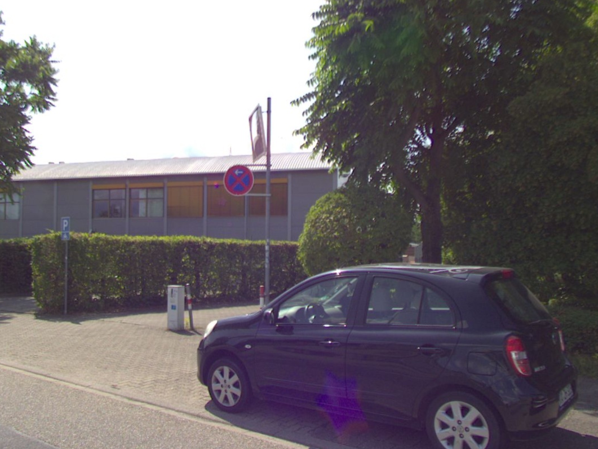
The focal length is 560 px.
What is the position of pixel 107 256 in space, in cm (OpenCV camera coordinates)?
(-555, 91, 1579)

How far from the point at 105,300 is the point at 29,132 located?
13694 mm

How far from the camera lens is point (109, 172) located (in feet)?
128

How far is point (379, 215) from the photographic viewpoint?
10.4 metres

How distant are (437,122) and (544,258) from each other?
3.76m

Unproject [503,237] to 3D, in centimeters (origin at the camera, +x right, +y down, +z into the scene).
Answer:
(354, 23, 1039)

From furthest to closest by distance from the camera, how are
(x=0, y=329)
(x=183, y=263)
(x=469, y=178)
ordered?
(x=183, y=263)
(x=0, y=329)
(x=469, y=178)

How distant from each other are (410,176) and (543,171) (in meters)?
2.99

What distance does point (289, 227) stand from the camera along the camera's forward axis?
3497 centimetres

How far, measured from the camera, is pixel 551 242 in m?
10.1

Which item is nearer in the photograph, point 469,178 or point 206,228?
point 469,178

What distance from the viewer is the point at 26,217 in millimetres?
37738

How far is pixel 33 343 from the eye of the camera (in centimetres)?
1105

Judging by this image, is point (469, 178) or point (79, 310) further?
point (79, 310)

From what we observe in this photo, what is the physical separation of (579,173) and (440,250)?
10.9ft

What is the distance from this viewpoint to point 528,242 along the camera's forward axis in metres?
10.2

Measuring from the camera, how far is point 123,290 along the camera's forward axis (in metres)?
16.3

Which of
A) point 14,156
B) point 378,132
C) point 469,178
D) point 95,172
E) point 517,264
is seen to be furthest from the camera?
point 95,172

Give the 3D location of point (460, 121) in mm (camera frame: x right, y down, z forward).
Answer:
(3147, -1966, 11645)

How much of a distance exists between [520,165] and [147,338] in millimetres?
7719

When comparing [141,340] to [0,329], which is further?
[0,329]

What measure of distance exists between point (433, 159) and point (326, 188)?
22.1 m

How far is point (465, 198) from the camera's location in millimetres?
13713
